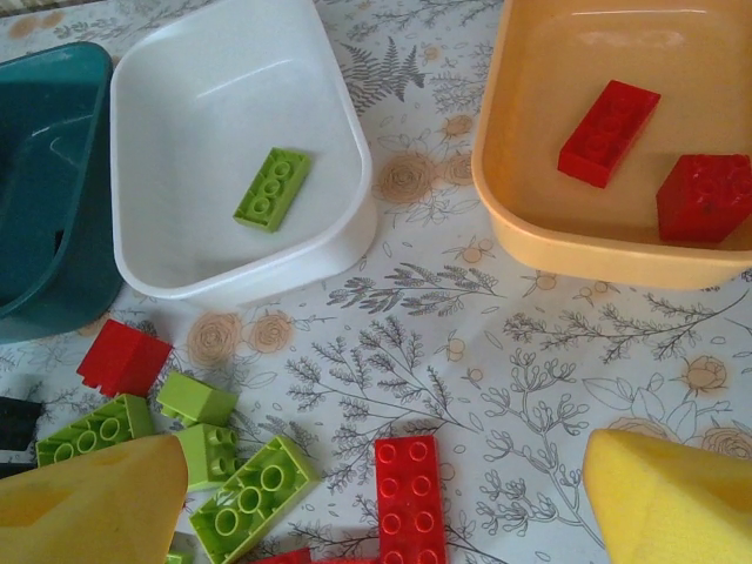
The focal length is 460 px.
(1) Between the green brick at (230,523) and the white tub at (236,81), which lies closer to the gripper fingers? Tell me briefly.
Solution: The green brick is the nearer one.
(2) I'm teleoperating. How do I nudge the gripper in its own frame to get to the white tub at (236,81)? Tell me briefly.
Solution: Shift 123mm left, 62mm up and 367mm forward.
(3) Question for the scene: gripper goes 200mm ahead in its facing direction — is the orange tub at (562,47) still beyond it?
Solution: Yes.
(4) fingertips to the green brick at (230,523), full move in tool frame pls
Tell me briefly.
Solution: The gripper should go 80mm left, 149mm down and 97mm forward.
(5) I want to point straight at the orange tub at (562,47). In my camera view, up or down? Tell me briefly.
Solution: Should be up.
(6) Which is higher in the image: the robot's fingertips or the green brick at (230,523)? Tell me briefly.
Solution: The robot's fingertips are higher in the image.
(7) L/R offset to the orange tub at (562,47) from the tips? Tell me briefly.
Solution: Estimate: 137mm right.
